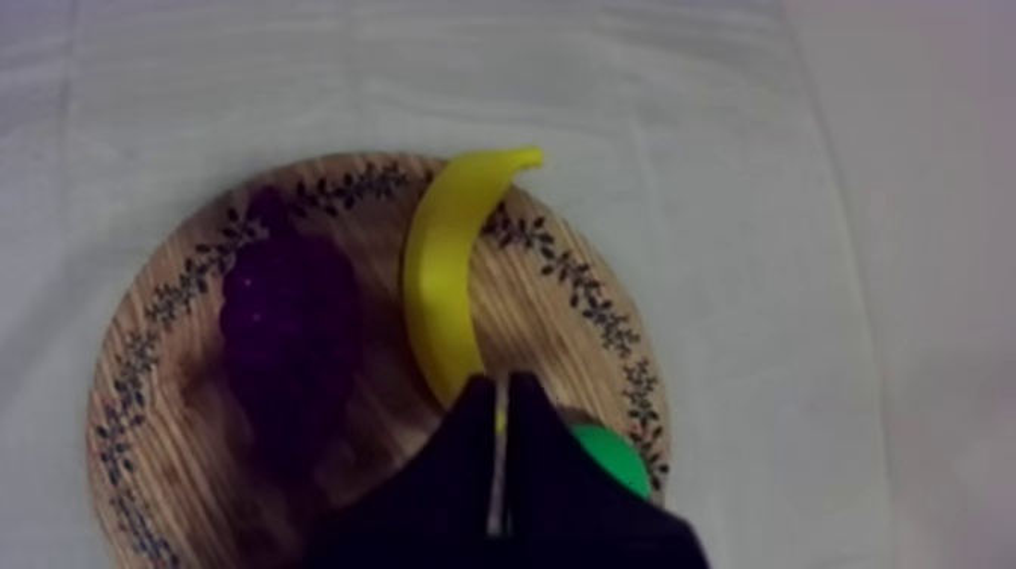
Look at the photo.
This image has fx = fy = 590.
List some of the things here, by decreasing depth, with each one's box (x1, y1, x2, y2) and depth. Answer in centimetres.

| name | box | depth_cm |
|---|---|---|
| yellow banana | [402, 148, 543, 407] | 26.6 |
| round wooden plate | [88, 154, 668, 567] | 22.8 |
| purple grape bunch | [219, 188, 363, 483] | 22.4 |

